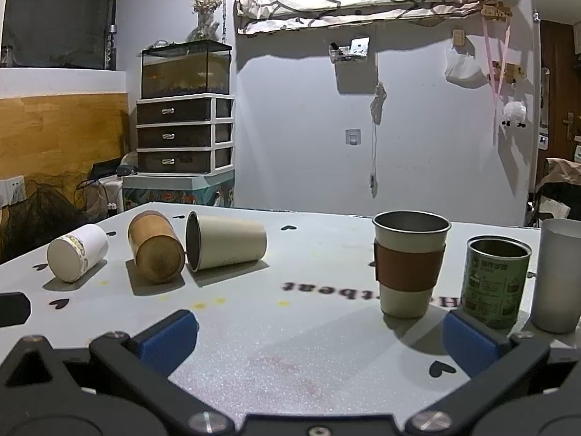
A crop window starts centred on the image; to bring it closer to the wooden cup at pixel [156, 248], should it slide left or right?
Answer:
left
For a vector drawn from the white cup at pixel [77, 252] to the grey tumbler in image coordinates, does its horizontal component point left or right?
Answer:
right
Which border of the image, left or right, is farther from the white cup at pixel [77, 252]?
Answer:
right
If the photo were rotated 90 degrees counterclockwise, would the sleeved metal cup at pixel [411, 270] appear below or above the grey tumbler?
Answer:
below
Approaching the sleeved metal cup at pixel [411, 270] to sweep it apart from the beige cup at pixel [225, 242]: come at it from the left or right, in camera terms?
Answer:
left
